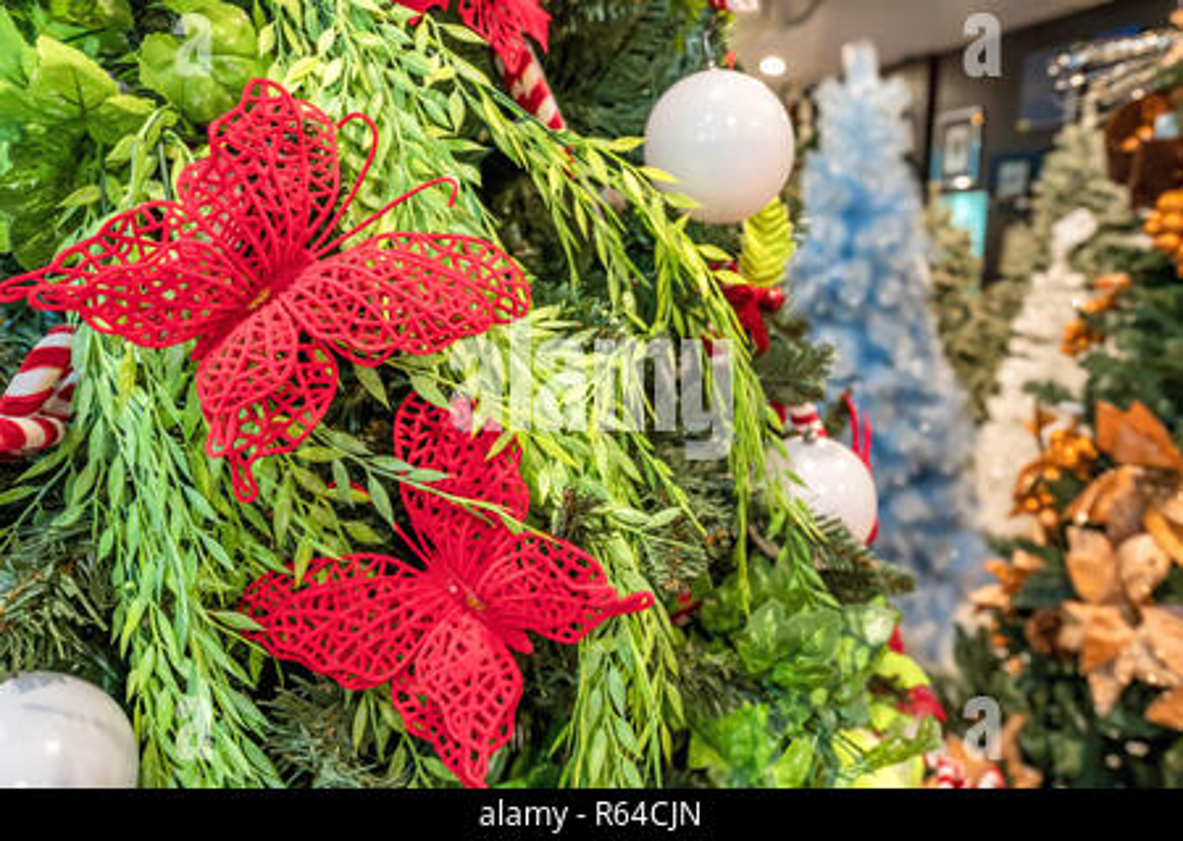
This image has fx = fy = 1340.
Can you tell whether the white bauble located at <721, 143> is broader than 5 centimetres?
yes
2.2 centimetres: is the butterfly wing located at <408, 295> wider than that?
yes
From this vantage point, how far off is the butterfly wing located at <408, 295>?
around 56.4 centimetres
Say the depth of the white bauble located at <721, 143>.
around 72.9 centimetres
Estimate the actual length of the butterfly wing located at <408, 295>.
around 9.9 centimetres
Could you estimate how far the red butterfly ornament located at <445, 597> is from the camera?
around 62.1 centimetres
